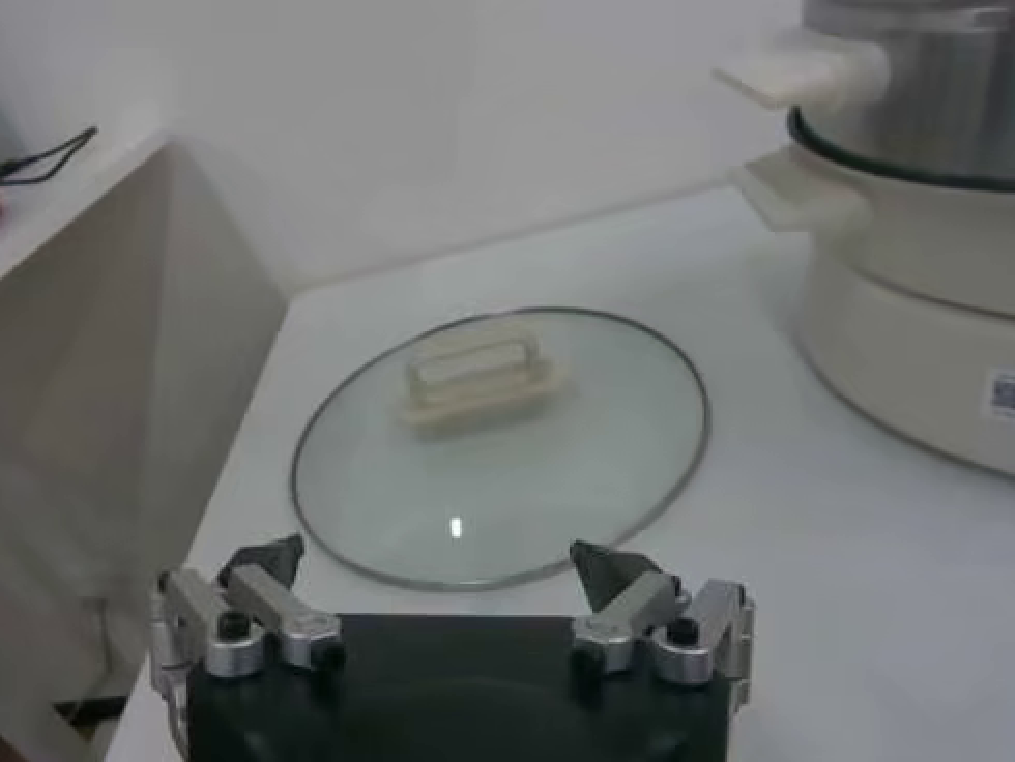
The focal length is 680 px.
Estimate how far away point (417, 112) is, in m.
0.640
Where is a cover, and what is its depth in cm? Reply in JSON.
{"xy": [442, 562], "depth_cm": 37.0}
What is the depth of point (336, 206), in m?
0.697
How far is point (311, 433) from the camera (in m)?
0.509
